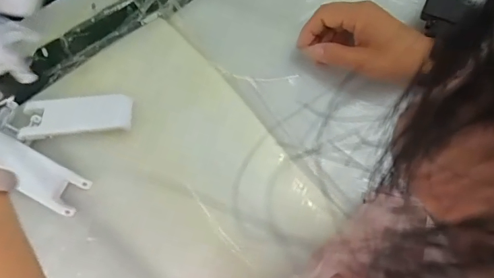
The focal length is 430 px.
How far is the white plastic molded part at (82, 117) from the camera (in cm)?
42.1
